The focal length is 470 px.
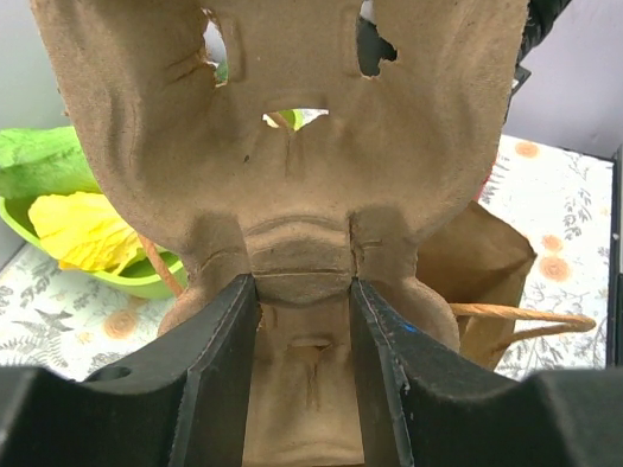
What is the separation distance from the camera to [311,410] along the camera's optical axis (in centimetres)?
15.3

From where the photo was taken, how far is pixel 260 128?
149 millimetres

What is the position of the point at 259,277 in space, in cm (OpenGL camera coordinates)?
(-1.6, -1.3, -13.9)

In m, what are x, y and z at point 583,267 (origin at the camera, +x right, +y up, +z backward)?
(0.342, -0.043, -0.585)

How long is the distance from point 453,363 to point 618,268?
2.012 ft

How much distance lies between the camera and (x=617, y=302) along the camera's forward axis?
0.546 m

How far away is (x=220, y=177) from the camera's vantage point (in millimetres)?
141

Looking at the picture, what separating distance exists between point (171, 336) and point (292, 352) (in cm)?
6.6

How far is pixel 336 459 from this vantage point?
0.152 meters

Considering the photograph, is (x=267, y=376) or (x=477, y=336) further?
(x=477, y=336)

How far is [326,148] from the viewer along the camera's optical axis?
0.146 m

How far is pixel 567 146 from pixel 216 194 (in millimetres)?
780

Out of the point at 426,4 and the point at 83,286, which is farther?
the point at 83,286

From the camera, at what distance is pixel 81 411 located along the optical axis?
0.041 metres

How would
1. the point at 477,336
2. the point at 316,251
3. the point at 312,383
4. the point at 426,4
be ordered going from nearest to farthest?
the point at 426,4
the point at 316,251
the point at 312,383
the point at 477,336

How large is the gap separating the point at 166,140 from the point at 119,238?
1.338 feet

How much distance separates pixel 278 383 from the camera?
0.499ft

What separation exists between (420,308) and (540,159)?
65.1 centimetres

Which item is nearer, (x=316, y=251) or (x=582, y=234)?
(x=316, y=251)

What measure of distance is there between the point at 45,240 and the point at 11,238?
200mm

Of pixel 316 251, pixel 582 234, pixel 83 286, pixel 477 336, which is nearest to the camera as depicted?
pixel 316 251

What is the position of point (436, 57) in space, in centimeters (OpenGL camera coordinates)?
(3.0, 4.2, -11.1)

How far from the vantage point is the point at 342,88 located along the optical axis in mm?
143
